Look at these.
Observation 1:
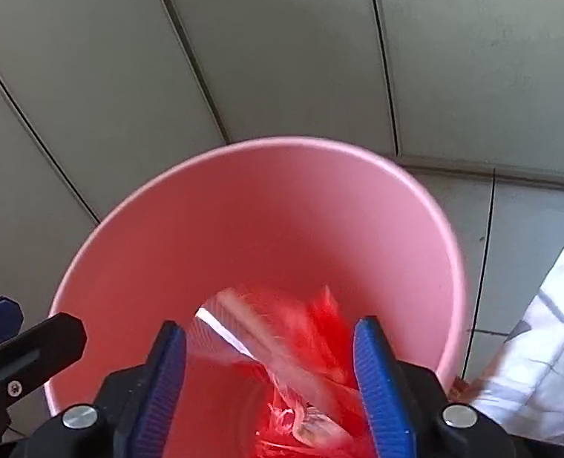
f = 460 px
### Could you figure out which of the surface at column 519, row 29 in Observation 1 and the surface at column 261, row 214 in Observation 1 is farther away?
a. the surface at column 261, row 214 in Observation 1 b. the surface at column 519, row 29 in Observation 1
b.

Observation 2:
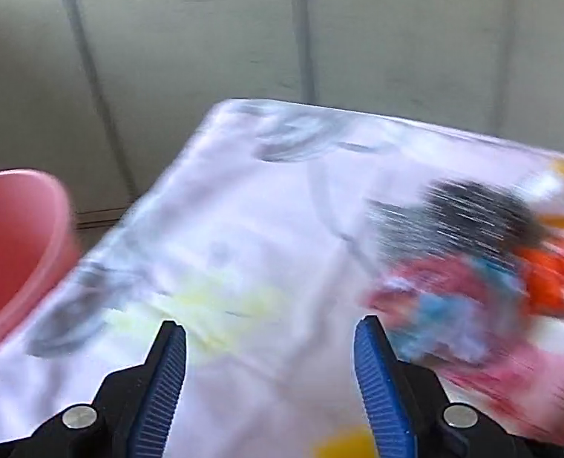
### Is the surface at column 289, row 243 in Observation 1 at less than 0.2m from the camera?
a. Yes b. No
b.

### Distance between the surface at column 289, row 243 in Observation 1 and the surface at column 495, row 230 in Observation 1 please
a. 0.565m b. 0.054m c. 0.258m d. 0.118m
a.

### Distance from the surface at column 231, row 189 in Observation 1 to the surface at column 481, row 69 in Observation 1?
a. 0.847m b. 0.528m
b.

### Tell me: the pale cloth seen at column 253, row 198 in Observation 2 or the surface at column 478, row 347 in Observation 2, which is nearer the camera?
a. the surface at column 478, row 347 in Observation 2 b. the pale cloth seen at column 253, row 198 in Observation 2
a.

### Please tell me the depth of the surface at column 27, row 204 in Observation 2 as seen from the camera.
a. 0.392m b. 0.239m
a.

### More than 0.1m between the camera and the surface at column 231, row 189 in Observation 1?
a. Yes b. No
a.

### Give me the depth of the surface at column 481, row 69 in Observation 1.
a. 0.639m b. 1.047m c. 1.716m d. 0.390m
a.

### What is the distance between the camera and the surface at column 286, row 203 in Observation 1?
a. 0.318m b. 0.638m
a.

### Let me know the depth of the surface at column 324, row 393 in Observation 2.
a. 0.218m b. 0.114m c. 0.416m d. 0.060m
a.

